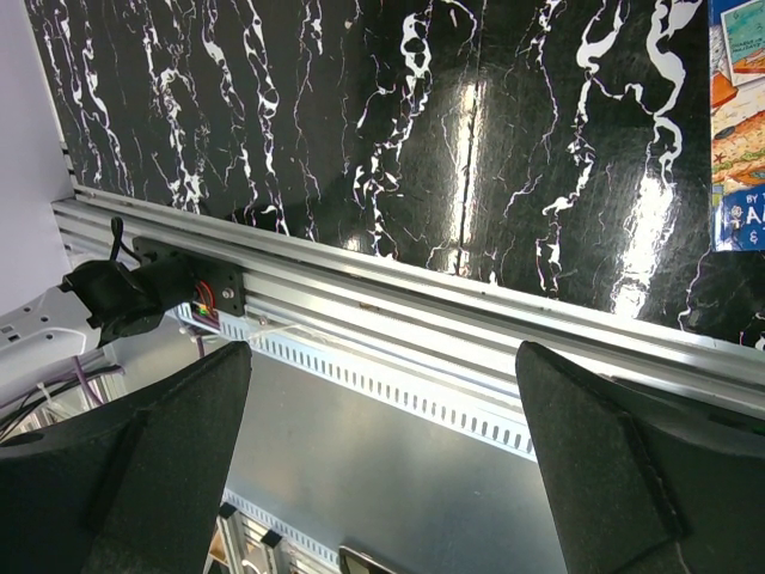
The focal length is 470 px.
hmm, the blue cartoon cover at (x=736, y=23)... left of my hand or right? right
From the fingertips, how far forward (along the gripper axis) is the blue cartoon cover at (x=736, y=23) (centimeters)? 18.2 centimeters
